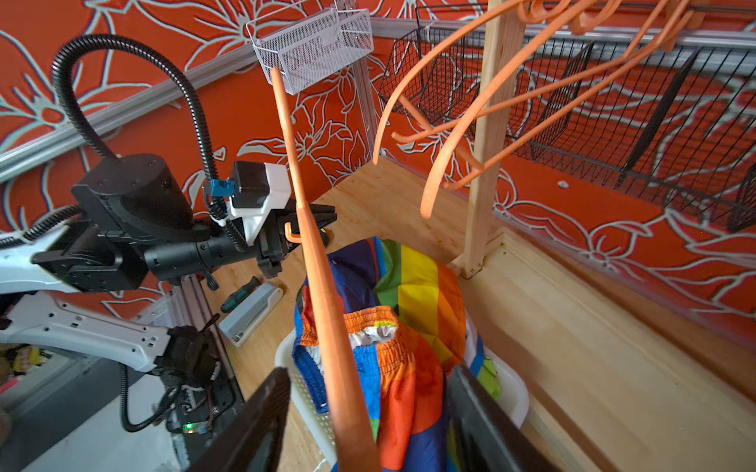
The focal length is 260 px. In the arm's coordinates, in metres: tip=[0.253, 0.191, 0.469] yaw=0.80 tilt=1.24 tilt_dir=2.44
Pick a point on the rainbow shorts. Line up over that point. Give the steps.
Rainbow shorts: pixel (417, 310)
Going straight down, the gripper lands at: (371, 381)
Error right in the picture ≈ 0.015 m
Error up in the picture ≈ 0.184 m
Picture right, in the arm's axes = (cos(yaw), sin(yaw)) = (cos(0.80), sin(0.80)) = (0.697, 0.717)
Picture up, in the arm's axes = (-sin(yaw), cos(yaw)) = (-0.717, 0.697)
Move = error right × picture right + error up × picture up = 0.015 × (0.697, 0.717) + 0.184 × (-0.717, 0.697) = (-0.121, 0.139) m
Goal = tip + move = (0.253, 0.191) + (-0.121, 0.139) = (0.132, 0.330) m
Distance to move = √((-0.121)² + 0.139²) = 0.184 m
Already lined up (within 0.02 m)? 0.184 ≥ 0.02, so no
